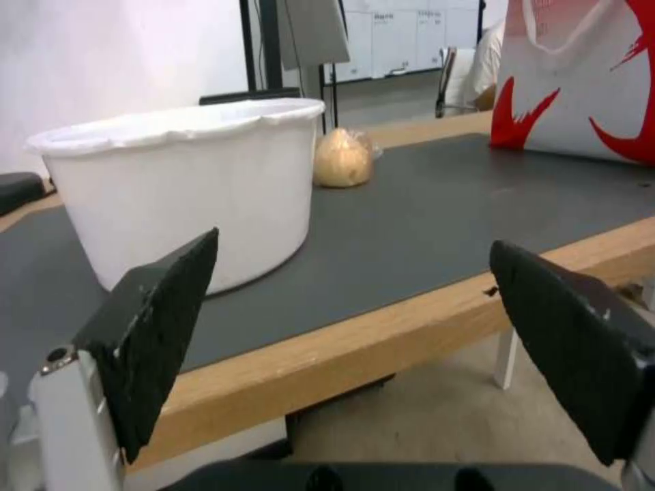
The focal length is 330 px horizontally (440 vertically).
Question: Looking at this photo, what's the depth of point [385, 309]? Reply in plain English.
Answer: The estimated depth of point [385, 309] from the camera is 22.9 cm.

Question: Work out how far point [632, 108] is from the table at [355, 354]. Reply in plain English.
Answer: distance from point [632, 108] to the table at [355, 354] is roughly 42.1 cm

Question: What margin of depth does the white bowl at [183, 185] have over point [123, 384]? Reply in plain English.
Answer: The white bowl at [183, 185] sits deeper in the scene than point [123, 384], by 13.8 cm.

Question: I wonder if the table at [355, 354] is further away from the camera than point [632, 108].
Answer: No

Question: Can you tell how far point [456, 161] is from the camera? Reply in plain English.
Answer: By my estimate, point [456, 161] is 51.4 cm from the camera.

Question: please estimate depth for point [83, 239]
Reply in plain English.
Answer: The distance between the lens and point [83, 239] is 24.0 cm.

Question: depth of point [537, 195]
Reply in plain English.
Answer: Measured from the camera, point [537, 195] is 37.2 cm away.

